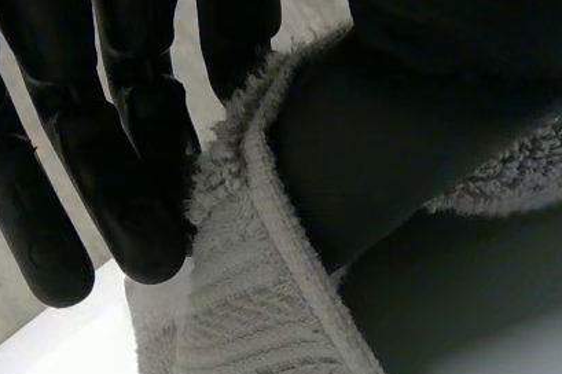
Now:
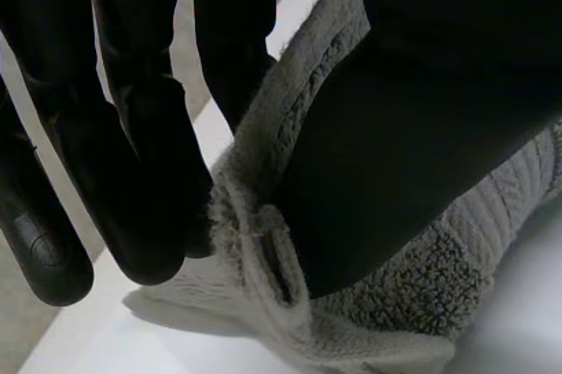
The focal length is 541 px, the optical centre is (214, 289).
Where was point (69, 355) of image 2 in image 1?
[62, 333]
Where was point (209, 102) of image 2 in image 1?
hidden
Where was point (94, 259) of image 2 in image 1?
hidden
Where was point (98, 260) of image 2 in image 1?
hidden
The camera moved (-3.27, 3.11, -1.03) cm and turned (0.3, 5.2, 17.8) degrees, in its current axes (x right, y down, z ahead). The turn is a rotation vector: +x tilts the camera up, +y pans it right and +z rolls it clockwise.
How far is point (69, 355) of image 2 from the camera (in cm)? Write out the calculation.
Same point in image 1: (62, 333)
Lens distortion: small
Corrected for the turn = (62, 333) rotated by (-0.3, -5.2, -17.8) degrees = (30, 391)
Shift in x = 30 - 69 = -39 px
Pixels from centre = 30 - 214 = -184 px
Depth = (focal length * move right - pixels from centre * move ahead) / shift = (541 * (-3.27) - (-184) * (-1.03)) / (-39) = (-1769.07 - 189.52) / (-39) = -1958.59 / (-39) = 50.2 cm
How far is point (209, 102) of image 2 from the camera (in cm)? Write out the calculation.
Same point in image 1: hidden, so can't triangulate
Depth ≈ 64.1 cm
